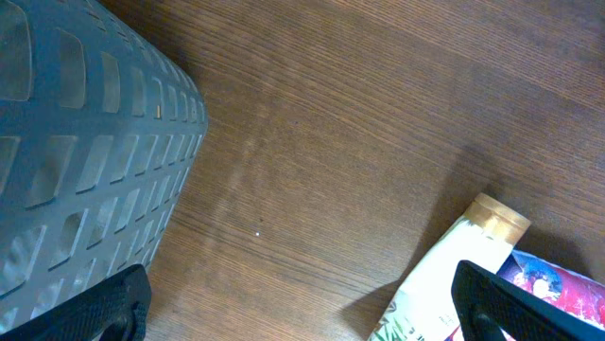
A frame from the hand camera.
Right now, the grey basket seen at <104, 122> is 10.1cm from the gripper tips.
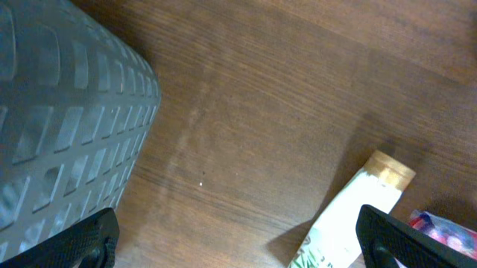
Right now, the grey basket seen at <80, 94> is 10.5cm from the gripper tips.
